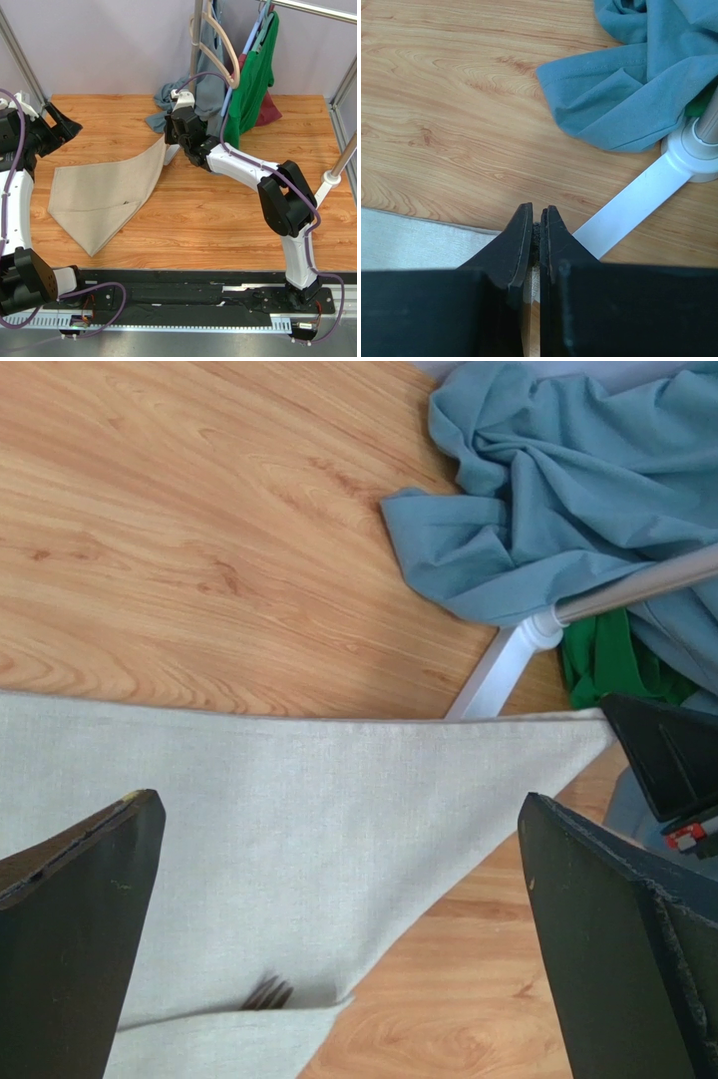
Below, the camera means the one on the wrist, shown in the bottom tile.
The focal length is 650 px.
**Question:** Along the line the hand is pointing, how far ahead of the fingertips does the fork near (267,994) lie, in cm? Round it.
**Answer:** 5 cm

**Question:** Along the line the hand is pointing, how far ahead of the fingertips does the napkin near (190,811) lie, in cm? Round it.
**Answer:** 13 cm

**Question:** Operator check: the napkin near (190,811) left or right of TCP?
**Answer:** left

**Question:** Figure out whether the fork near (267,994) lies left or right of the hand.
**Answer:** left

